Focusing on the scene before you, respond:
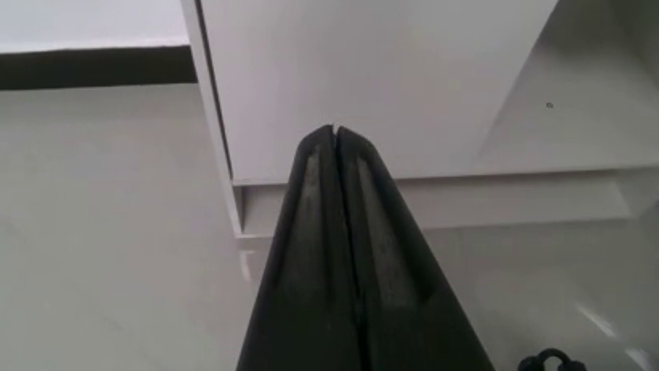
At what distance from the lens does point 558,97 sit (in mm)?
619

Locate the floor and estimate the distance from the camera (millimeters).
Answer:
(21, 241), 637 millimeters

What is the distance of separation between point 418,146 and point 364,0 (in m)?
0.192

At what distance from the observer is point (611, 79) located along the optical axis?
63.5 centimetres

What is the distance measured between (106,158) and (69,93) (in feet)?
0.442

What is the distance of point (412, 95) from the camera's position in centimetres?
44.7

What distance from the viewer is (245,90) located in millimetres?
418

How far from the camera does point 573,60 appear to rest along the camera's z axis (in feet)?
2.115

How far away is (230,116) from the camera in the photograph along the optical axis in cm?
44.3

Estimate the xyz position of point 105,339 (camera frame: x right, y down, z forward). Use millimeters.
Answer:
(-260, 178, 589)

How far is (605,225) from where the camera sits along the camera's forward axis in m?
0.723

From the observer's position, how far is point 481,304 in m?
0.650

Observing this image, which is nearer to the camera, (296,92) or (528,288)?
(296,92)

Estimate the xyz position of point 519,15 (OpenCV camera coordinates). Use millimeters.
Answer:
(135, -123, 381)

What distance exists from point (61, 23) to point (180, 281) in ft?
1.254

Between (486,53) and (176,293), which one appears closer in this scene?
(486,53)

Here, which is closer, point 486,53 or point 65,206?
point 486,53

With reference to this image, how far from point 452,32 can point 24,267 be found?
1.853 feet
